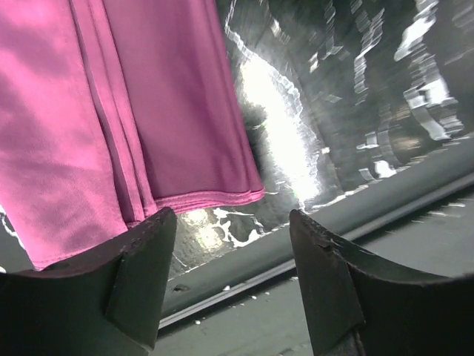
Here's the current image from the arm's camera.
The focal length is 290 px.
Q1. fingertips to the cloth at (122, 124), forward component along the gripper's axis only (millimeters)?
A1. Looks like 52mm.

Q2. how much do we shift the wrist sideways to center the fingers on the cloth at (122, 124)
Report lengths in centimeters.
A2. 6.6cm to the left or so.

